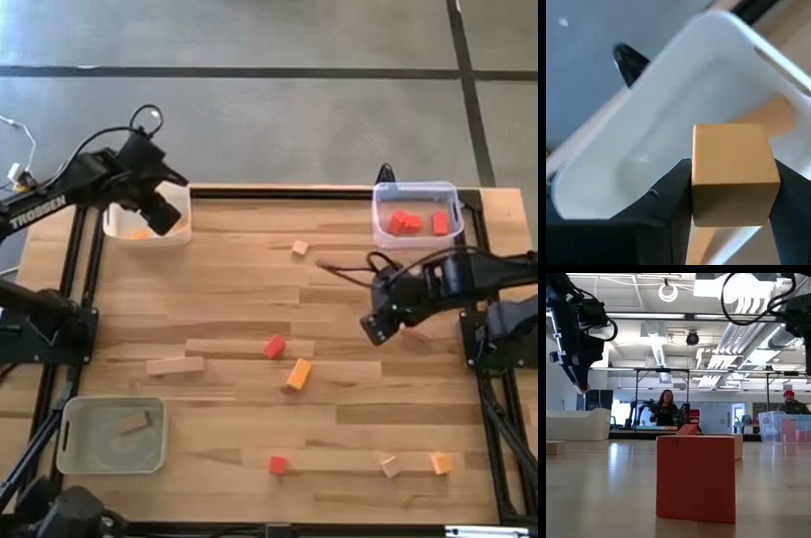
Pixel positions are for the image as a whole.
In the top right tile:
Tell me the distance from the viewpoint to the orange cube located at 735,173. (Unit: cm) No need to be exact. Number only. 9
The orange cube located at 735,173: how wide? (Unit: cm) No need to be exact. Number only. 3
